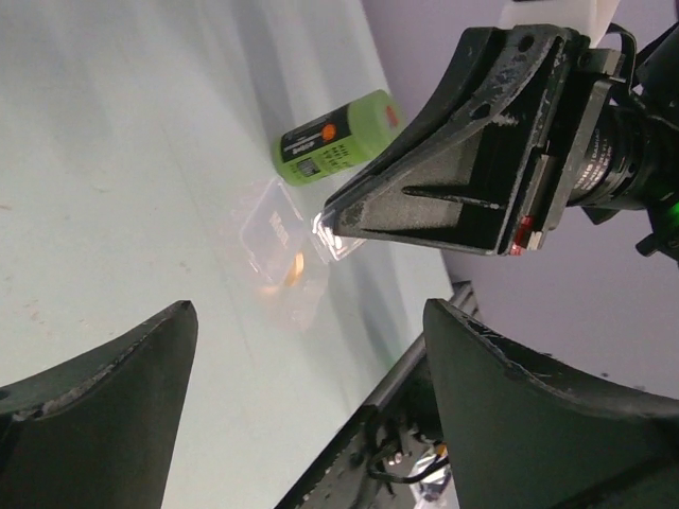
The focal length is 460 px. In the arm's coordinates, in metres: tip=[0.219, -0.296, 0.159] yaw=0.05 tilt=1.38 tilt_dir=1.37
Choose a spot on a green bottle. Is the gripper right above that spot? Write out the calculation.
Green bottle: at (343, 138)
Spot straight below the gripper: (77, 360)
Error right in the picture ≈ 0.140 m
Error up in the picture ≈ 0.185 m
Picture right, in the arm's axes = (cos(yaw), sin(yaw)) = (cos(0.05), sin(0.05)) = (0.999, 0.050)
Picture up, in the arm's axes = (-sin(yaw), cos(yaw)) = (-0.050, 0.999)
Move = error right · picture right + error up · picture up = 0.140 · (0.999, 0.050) + 0.185 · (-0.050, 0.999) = (0.131, 0.192) m
Goal = tip + move = (0.219, -0.296) + (0.131, 0.192) = (0.350, -0.104) m
Distance to move = √(0.131² + 0.192²) = 0.232 m
Lined up (within 0.02 m)? 0.232 ≥ 0.02, so no
